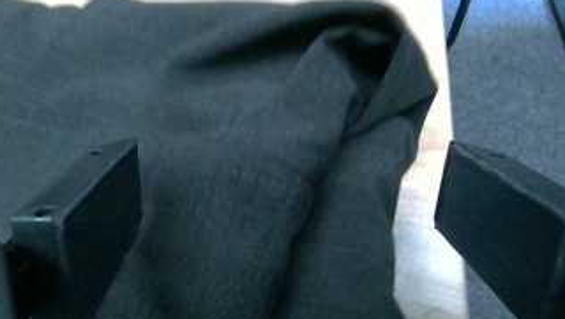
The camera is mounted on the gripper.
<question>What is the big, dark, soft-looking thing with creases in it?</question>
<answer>A piece of fabric, perhaps a garment</answer>
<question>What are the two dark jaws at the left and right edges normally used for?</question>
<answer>Gripping and picking things up</answer>
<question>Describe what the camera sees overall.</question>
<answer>A dark piece of fabric lies rumpled and partly folded on a pale surface, filling most of the view. Two dark gripper fingers reach in from the left and right edges. A grey-blue area, which may be the floor, shows at the right.</answer>
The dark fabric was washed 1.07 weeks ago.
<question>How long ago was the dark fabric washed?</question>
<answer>1.07 weeks ago</answer>
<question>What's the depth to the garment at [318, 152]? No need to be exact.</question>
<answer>About 9 centimeters</answer>
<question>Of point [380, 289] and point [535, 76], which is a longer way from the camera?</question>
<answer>Point [535, 76]</answer>
